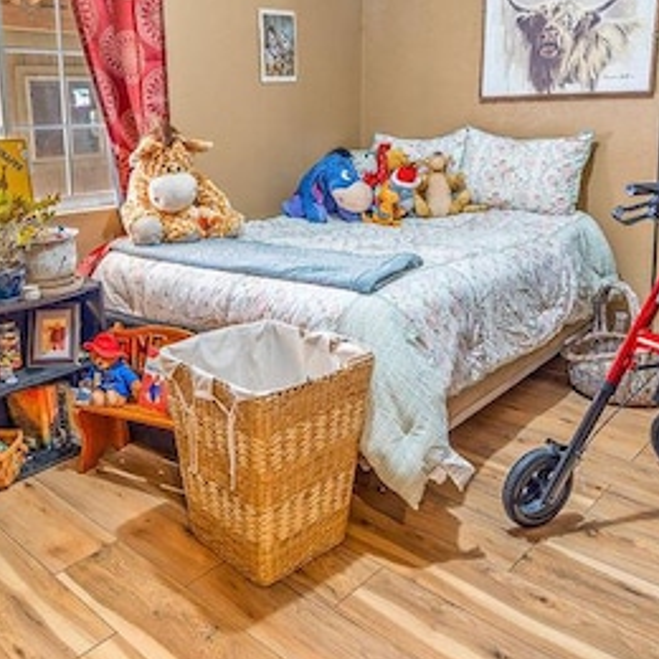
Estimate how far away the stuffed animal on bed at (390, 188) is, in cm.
315.0
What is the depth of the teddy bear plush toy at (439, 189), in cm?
318.4
